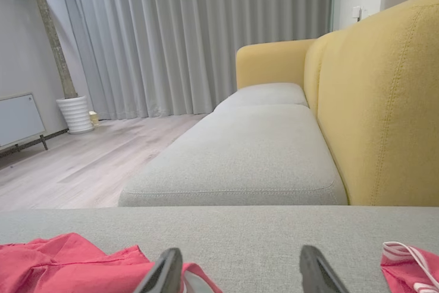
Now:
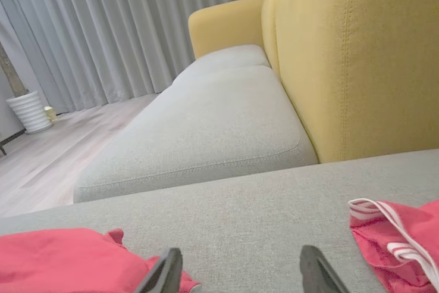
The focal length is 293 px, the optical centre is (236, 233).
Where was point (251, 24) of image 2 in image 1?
[294, 65]
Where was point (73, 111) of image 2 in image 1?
[115, 119]
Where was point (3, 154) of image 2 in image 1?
[44, 149]
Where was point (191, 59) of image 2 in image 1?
[232, 88]
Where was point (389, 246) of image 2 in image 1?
[416, 285]
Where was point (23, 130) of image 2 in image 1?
[66, 130]
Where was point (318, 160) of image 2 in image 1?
[348, 201]
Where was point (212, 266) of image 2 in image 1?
[256, 279]
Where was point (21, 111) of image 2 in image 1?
[68, 112]
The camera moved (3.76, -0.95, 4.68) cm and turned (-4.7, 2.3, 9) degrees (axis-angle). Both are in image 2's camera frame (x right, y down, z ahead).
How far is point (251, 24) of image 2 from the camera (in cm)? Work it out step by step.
In image 1: (294, 65)
Lens distortion: small
Without the rotation = (294, 65) rotated by (4.7, -2.3, -9) degrees = (255, 26)
Parallax in x = 255 - 251 = 4 px, too small to triangulate
Estimated depth ≈ 236.6 cm
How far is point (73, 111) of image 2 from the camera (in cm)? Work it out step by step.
In image 1: (115, 119)
Lens distortion: small
Without the rotation = (115, 119) rotated by (4.7, -2.3, -9) degrees = (77, 111)
Parallax in x = 77 - 73 = 4 px, too small to triangulate
Estimated depth ≈ 369.2 cm
